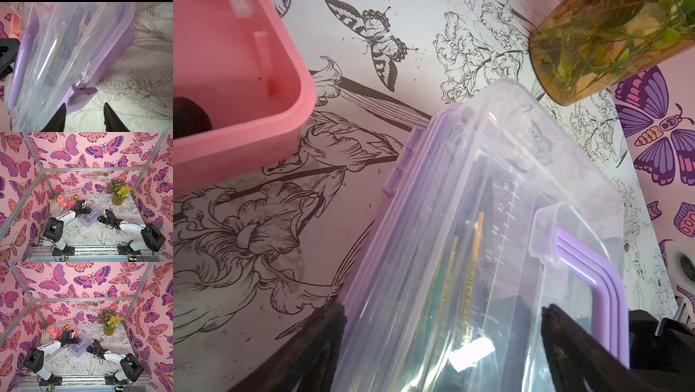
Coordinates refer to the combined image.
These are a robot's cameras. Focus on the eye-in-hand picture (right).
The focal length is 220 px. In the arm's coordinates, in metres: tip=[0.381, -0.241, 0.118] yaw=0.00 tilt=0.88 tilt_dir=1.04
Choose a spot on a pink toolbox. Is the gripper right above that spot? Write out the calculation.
Pink toolbox: at (226, 136)
Where the gripper would land: (377, 286)
Error right in the picture ~ -0.092 m
Error up in the picture ~ 0.071 m
Picture right, in the arm's axes = (cos(yaw), sin(yaw)) = (cos(0.00), sin(0.00)) = (1.000, 0.000)
Picture up, in the arm's axes = (-sin(yaw), cos(yaw)) = (0.000, 1.000)
Move = error right * picture right + error up * picture up = -0.092 * (1.000, 0.000) + 0.071 * (0.000, 1.000) = (-0.092, 0.071) m
Target = tip + move = (0.381, -0.241) + (-0.092, 0.071) = (0.289, -0.170) m
Length of the move = sqrt((-0.092)**2 + 0.071**2) = 0.116 m
Lined up (within 0.02 m)? 0.116 >= 0.02, so no
